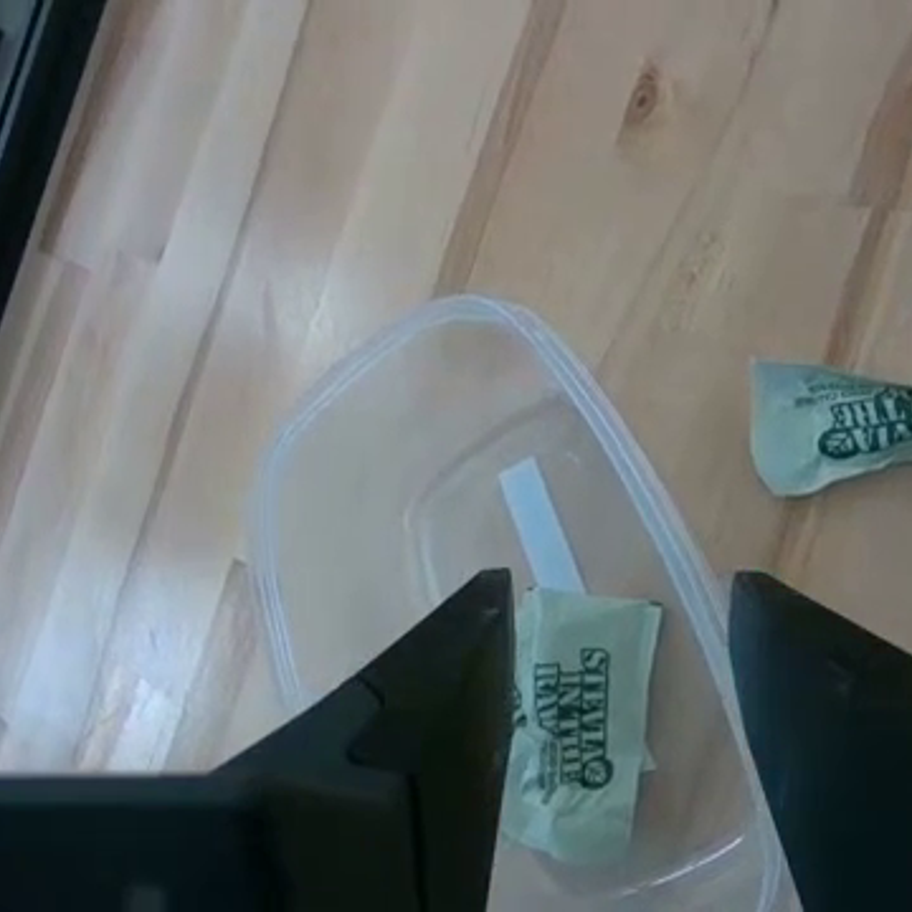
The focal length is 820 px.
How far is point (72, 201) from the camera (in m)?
0.338
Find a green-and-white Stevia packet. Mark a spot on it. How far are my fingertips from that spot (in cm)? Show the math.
Where the fingertips would meet: pixel (625, 607), depth ≈ 11.0 cm
Green-and-white Stevia packet: pixel (583, 634), depth ≈ 19.1 cm
Forward = object depth - fingertip depth = 19.1 - 11.0 = 8.1 cm
Right of the fingertips ≈ -0.2 cm
Down from the fingertips ≈ 2.1 cm
Straight-line distance = √(forward² + right² + down²) = √(8.1² + (-0.2)² + 2.1²) = 8.4 cm
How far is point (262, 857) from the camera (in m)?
0.036
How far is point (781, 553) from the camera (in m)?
0.182
